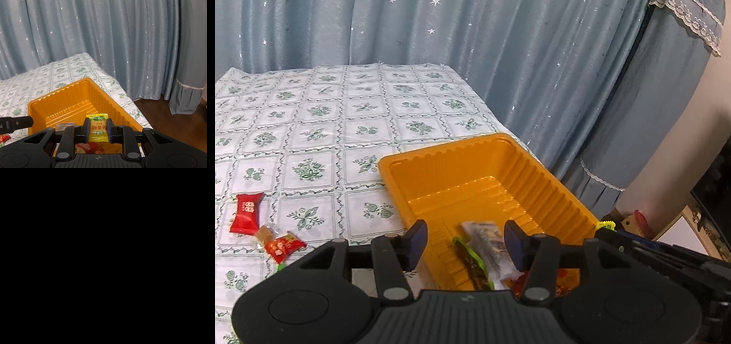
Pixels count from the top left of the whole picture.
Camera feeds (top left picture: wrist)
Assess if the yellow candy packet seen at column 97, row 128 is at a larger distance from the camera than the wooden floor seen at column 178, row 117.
No
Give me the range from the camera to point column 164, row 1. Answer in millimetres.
About 781 mm
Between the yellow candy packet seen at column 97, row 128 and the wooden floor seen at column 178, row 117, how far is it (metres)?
About 1.359 m
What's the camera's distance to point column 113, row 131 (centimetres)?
About 9.6 cm
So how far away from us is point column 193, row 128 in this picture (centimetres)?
About 96.4 cm
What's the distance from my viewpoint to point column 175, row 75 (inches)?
About 45.0 in
